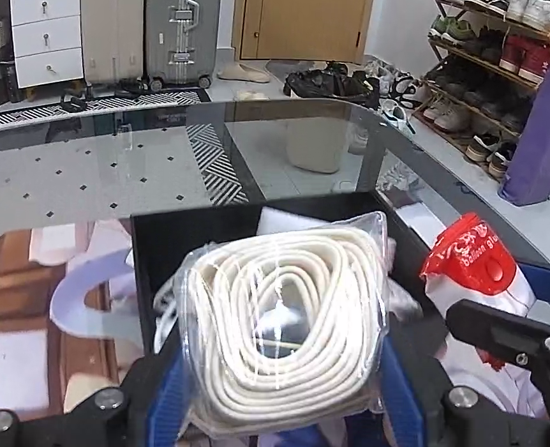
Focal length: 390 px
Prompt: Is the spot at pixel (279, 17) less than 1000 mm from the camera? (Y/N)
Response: N

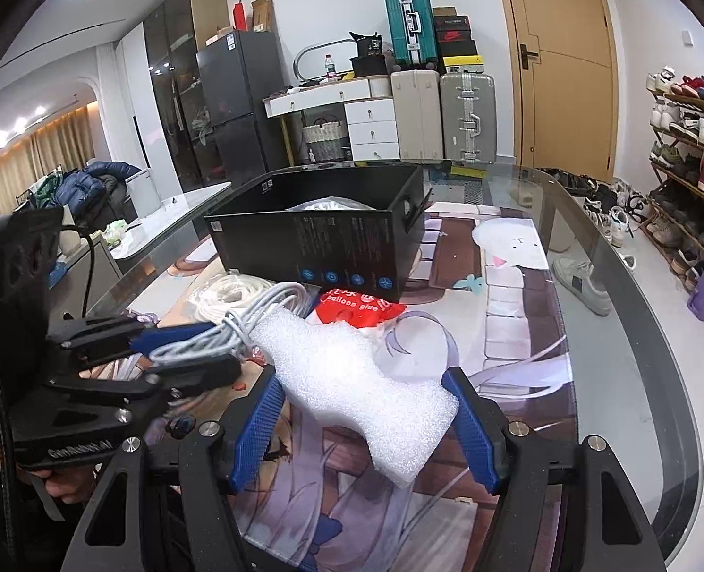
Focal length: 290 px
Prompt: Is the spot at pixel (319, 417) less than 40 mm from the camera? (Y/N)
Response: N

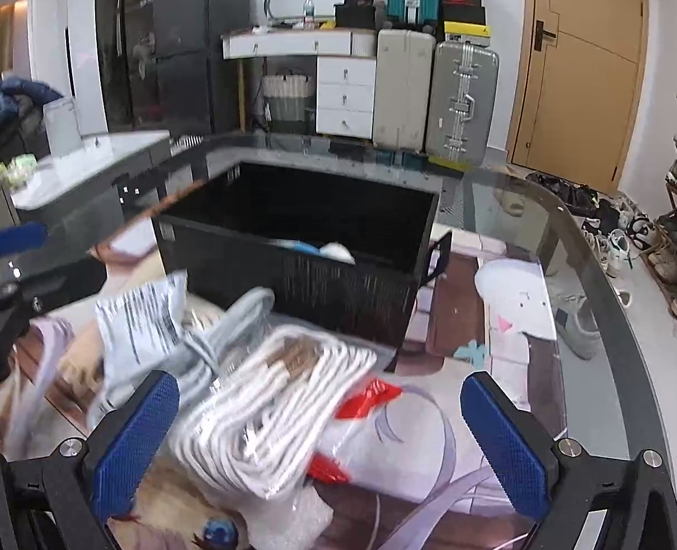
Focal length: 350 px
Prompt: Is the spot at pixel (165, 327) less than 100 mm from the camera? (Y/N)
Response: N

